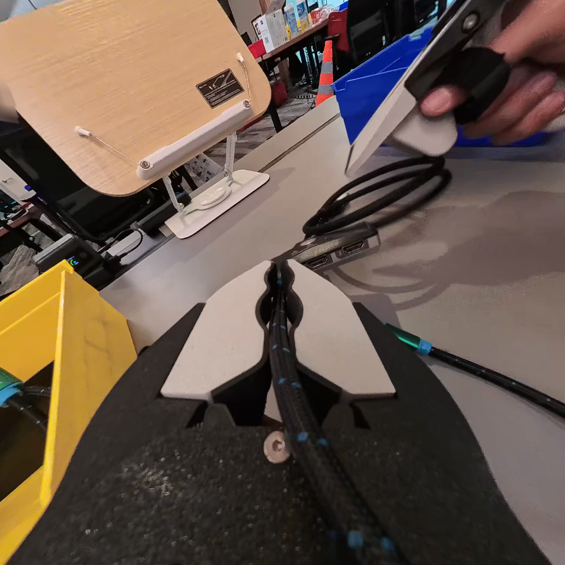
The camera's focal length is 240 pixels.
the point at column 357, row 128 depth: 41.2 cm
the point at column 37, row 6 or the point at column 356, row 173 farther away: The point at column 37, row 6
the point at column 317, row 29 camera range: 223.6 cm
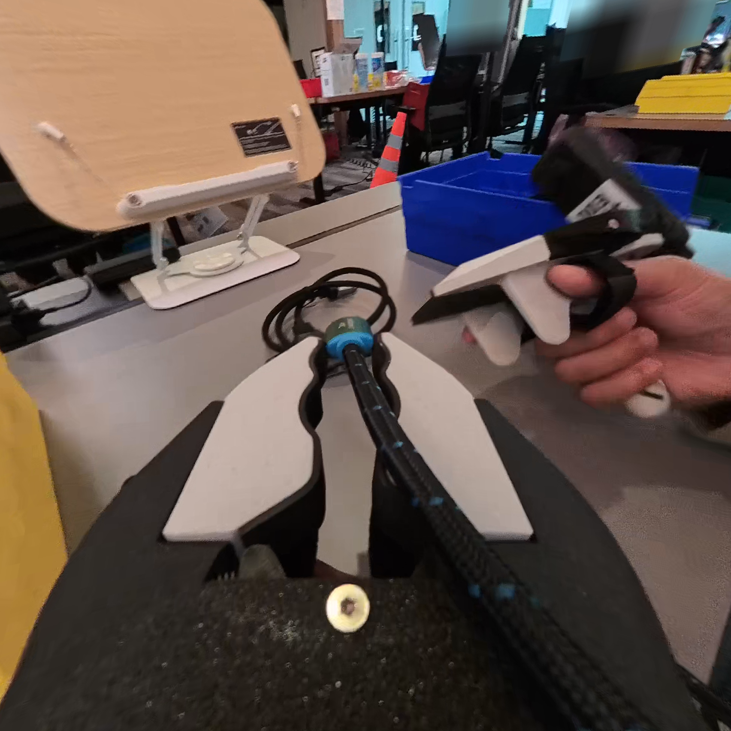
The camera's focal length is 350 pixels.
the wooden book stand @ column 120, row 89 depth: 34.8 cm
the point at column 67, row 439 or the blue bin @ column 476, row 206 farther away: The blue bin @ column 476, row 206
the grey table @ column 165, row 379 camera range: 32.9 cm
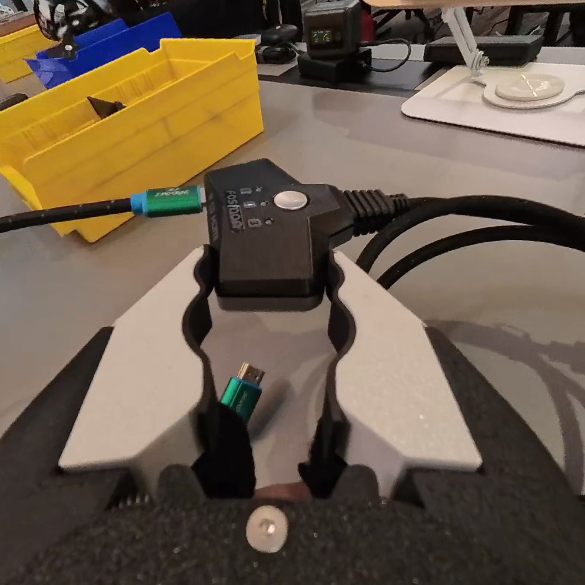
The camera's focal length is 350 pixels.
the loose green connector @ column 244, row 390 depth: 20.1 cm
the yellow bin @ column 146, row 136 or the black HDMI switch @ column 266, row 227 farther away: The yellow bin
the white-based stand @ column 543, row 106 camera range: 36.8 cm
